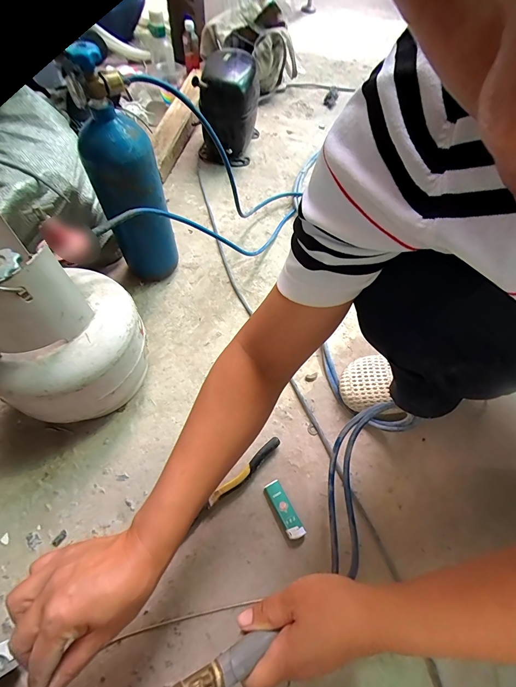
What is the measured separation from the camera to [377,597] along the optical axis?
0.255 meters

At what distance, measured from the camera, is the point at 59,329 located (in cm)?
36.7

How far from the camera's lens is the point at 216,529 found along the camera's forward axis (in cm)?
45.0

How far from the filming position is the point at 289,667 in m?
0.257

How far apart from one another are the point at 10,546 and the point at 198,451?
33.2cm

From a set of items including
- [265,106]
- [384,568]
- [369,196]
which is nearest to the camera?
[369,196]

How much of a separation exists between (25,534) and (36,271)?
14.22 inches

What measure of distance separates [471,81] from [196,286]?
0.612m

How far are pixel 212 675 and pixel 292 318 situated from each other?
0.295 meters

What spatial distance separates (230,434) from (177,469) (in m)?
0.061

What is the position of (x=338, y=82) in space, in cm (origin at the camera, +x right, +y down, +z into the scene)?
(29.6, -95.7, 117.3)

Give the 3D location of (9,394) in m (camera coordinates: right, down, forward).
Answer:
(-0.292, 0.059, 0.375)

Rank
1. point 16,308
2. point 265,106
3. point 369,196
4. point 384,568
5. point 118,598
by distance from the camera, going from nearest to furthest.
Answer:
point 369,196 < point 118,598 < point 16,308 < point 384,568 < point 265,106

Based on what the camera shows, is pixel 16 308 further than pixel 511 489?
No

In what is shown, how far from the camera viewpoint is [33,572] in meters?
0.290

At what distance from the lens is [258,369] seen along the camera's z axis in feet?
1.056

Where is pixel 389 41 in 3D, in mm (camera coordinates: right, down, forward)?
(735, -1692, 1789)

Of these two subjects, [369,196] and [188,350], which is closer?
[369,196]

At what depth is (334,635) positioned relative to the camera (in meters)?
0.250

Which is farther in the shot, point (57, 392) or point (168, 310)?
point (168, 310)

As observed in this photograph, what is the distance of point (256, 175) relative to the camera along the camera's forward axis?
2.909 feet

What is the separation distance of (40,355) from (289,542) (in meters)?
0.406

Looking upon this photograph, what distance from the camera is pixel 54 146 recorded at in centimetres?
53.8
